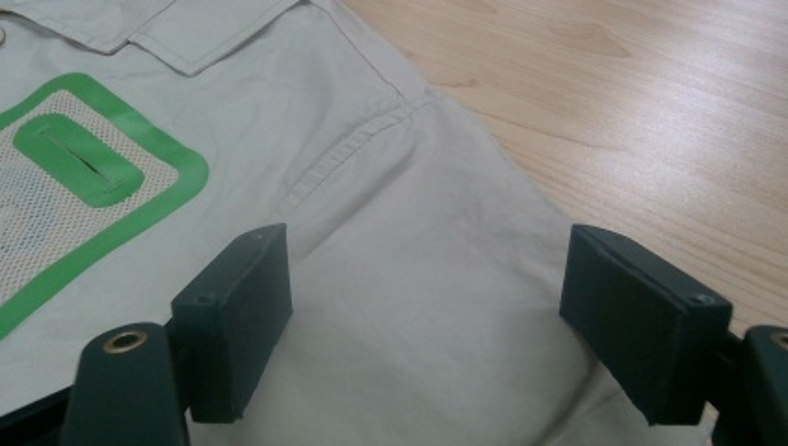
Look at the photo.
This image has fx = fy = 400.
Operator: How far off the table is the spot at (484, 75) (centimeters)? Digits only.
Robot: 0.0
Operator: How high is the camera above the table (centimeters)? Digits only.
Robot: 10.9
